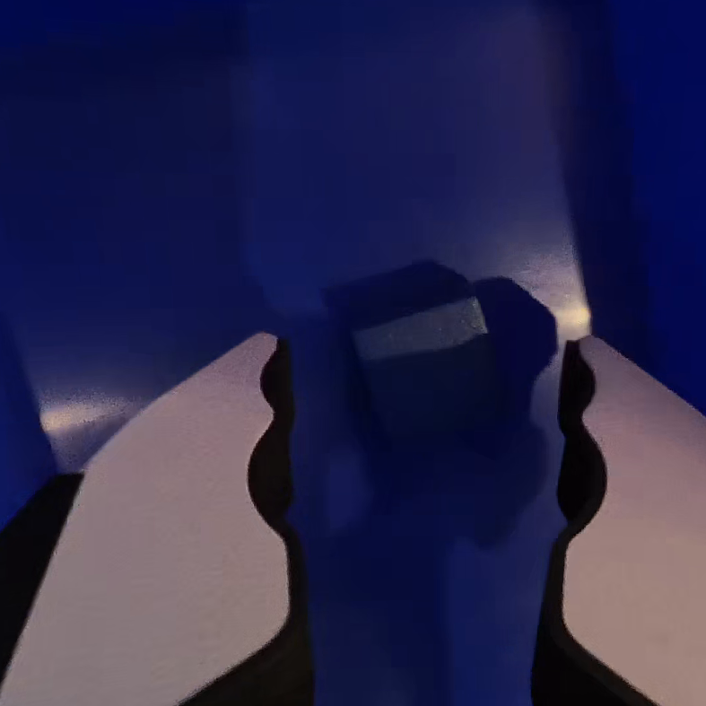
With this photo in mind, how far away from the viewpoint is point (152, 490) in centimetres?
9.2

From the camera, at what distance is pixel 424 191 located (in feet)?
0.508

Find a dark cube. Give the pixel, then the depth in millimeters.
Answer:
(416, 369), 136 millimeters

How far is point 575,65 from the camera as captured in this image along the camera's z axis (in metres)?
0.147

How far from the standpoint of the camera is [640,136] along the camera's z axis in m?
0.142

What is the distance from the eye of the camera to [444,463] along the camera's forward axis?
168 millimetres
